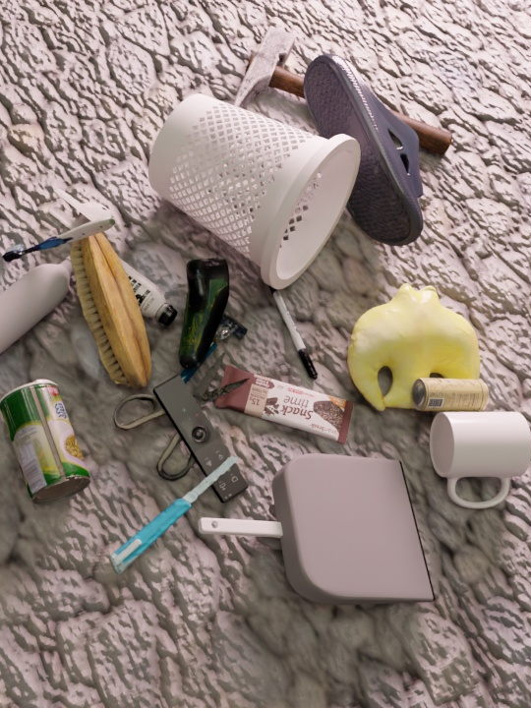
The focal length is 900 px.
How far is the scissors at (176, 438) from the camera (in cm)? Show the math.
Opposite edges: (116, 427), (219, 344)
Actual size parallel to the image plane ≈ 15.1 cm
Size in the image = √((219 − 116)² + (427 − 344)²) = 132 px
Depth = focal length × actual size ÷ size in the image = 900 × 15.1 ÷ 132 = 103.0 cm
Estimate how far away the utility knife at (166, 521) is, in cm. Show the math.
Opposite edges: (113, 566), (232, 456)
Actual size parallel to the image plane ≈ 17.6 cm
Size in the image = √((232 − 113)² + (566 − 456)²) = 162 px
Depth = focal length × actual size ÷ size in the image = 900 × 17.6 ÷ 162 = 97.8 cm
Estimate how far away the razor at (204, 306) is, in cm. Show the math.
Opposite edges: (208, 258), (198, 367)
Actual size parallel to the image plane ≈ 12.8 cm
Size in the image = √((208 − 198)² + (367 − 258)²) = 109 px
Depth = focal length × actual size ÷ size in the image = 900 × 12.8 ÷ 109 = 105.7 cm
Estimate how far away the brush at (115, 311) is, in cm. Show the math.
Opposite edges: (88, 235), (138, 389)
Actual size parallel to the image plane ≈ 18.6 cm
Size in the image = √((138 − 88)² + (389 − 235)²) = 162 px
Depth = focal length × actual size ÷ size in the image = 900 × 18.6 ÷ 162 = 103.3 cm
